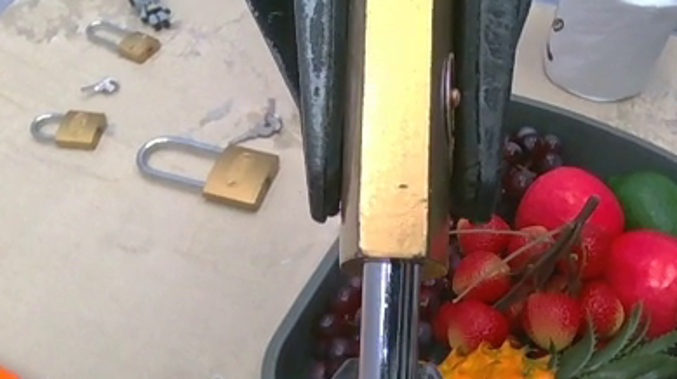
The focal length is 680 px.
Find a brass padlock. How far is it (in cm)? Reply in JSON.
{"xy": [79, 129], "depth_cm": 57.3}
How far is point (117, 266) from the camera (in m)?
0.508
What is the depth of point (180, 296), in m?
0.499
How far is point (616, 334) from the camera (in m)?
0.432
